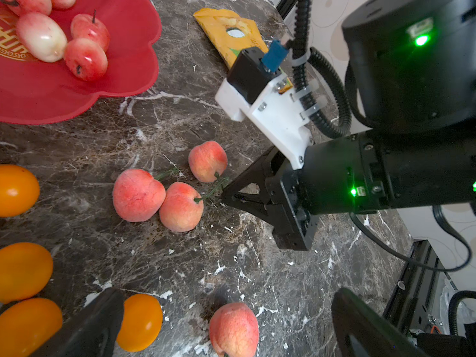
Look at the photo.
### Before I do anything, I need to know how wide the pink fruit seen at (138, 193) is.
~1.5 inches

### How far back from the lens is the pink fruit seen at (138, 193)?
~6.8 inches

